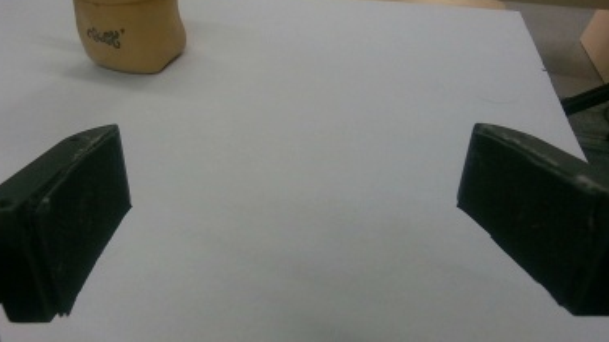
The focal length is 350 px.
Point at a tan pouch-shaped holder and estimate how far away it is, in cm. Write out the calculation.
Position in the image: (132, 31)
Opposite edges: (76, 24), (178, 3)
Size in the image = sqrt((178 - 76)^2 + (24 - 3)^2) = 104 px
Real size: about 8.1 cm
Depth = focal length * real size / size in the image = 350 * 8.1 / 104 = 27.3 cm
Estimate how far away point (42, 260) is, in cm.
6.0
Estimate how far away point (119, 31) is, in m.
0.26
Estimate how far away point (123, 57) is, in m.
0.28
